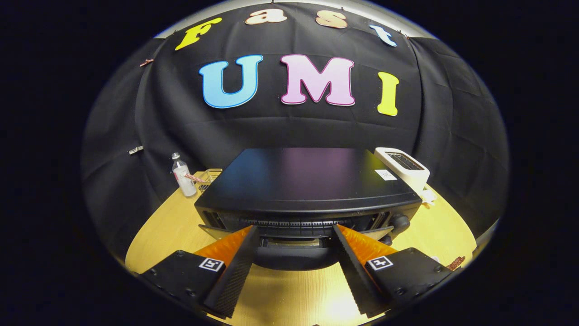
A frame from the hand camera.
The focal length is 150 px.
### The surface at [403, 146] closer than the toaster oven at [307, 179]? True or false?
false

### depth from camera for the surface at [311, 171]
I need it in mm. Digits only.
230

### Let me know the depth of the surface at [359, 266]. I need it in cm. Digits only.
6.6

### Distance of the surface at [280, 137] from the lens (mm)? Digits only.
682

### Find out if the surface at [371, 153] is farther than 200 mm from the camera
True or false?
true

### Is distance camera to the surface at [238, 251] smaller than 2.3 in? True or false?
false

